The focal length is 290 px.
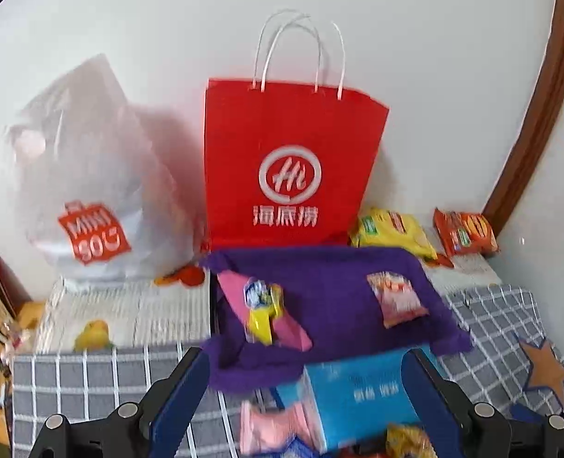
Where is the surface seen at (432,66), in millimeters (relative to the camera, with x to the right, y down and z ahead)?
(252, -301, 395)

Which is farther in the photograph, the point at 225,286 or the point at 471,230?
the point at 471,230

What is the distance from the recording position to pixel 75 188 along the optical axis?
26.5 cm

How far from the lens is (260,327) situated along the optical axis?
29.6cm

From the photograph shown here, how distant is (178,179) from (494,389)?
58.8 cm

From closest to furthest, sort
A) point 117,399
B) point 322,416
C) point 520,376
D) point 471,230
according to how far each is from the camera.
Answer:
point 322,416, point 117,399, point 520,376, point 471,230

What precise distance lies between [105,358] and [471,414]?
357mm

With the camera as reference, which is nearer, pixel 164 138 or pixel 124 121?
pixel 124 121

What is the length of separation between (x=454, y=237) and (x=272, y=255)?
1.328 feet

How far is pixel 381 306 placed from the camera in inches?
14.69

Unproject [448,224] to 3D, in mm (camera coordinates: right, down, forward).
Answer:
(369, -23, 563)

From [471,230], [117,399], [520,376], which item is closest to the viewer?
[117,399]

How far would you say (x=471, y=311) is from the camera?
40.0cm

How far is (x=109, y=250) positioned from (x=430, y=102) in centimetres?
57.1

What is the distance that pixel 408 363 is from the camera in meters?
0.09

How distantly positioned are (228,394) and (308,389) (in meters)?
0.09

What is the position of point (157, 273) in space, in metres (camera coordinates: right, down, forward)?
(-0.187, 0.061, 0.395)

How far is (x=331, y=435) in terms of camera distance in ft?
0.64

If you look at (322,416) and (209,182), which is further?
(209,182)

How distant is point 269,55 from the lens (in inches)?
14.12

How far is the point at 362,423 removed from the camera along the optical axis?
20.5 cm

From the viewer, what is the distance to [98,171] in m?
0.27

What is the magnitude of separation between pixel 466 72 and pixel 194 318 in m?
0.63
